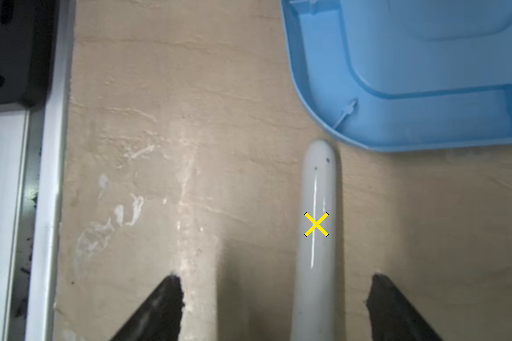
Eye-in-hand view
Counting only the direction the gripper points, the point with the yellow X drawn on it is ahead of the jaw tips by 2.0 centimeters.
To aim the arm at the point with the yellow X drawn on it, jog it 1.6 centimeters right and 1.0 centimeters up.
